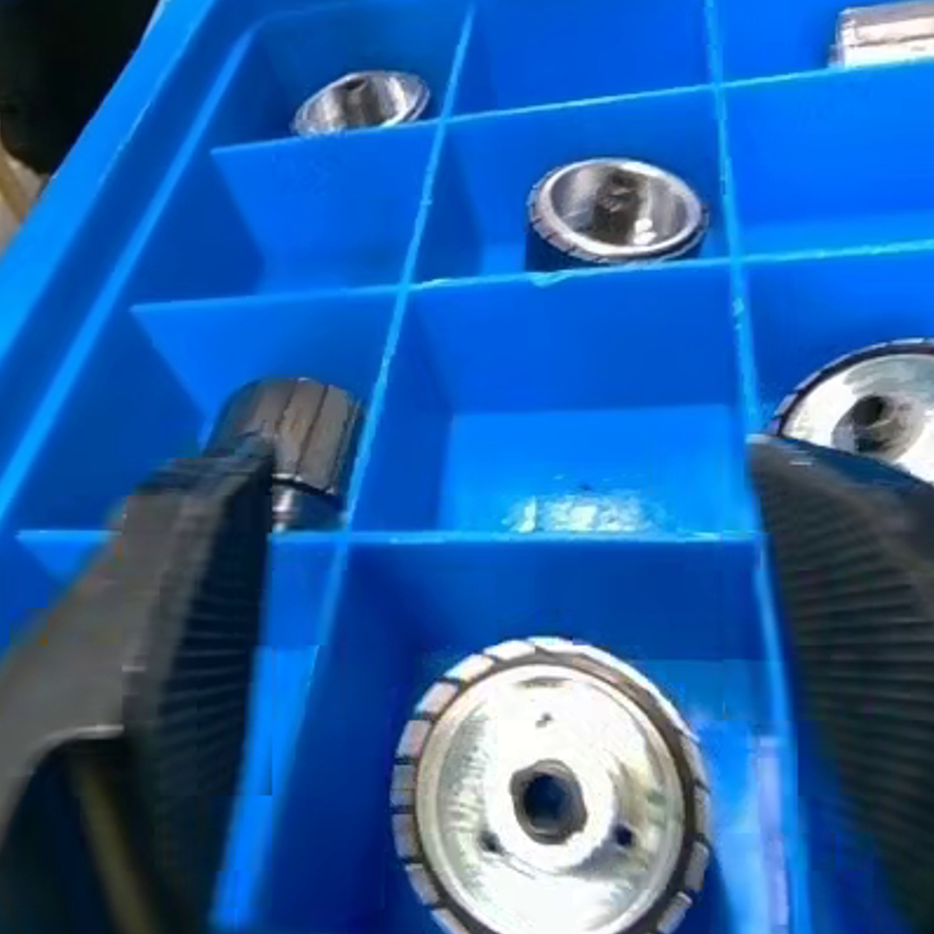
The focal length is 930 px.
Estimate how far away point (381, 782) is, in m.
0.135
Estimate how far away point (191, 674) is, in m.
0.069
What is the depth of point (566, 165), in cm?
18.0
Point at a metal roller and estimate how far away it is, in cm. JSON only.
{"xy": [550, 787], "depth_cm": 11.5}
